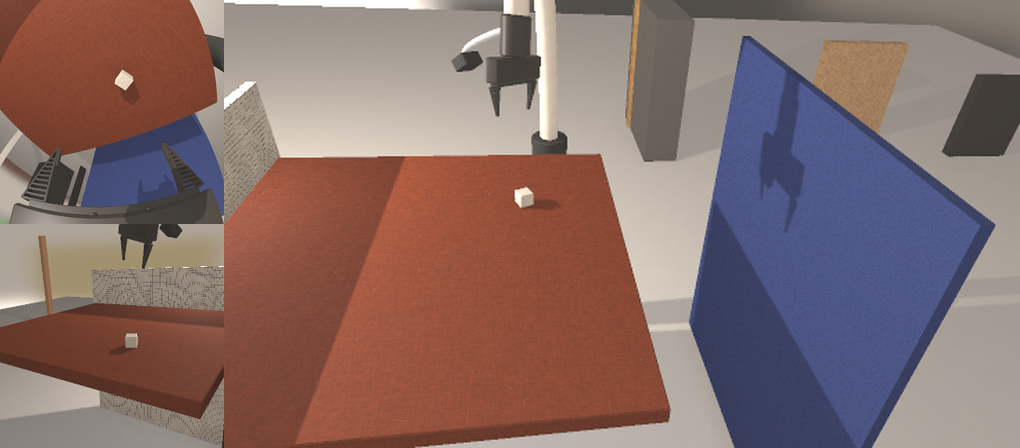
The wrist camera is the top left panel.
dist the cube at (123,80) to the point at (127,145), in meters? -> It's about 0.636 m.
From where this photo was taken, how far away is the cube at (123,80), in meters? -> 0.249 m.
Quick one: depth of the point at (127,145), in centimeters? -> It's 80.7 cm away.
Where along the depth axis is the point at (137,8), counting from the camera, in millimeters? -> Around 178 mm.
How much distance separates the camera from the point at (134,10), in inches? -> Estimated at 7.1 in.
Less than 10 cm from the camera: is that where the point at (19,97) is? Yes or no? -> No.
